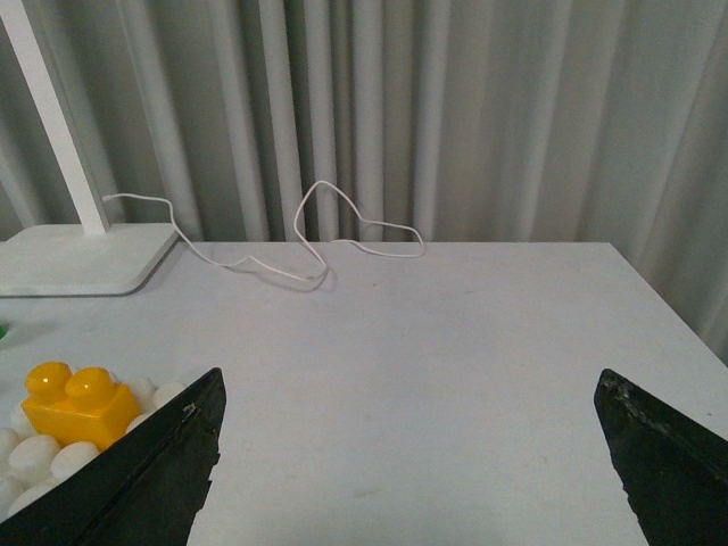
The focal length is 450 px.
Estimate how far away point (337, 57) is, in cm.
52.3
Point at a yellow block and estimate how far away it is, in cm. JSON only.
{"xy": [82, 406], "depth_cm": 27.8}
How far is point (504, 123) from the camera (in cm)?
57.4
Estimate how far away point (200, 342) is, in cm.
42.7
